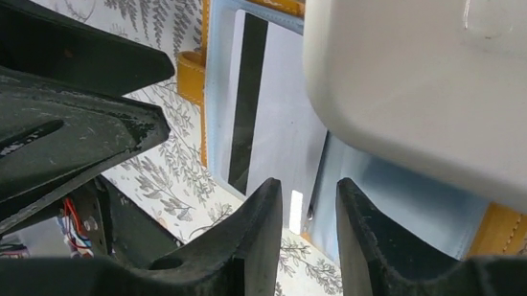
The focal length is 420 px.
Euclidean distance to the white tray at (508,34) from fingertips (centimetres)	8.1
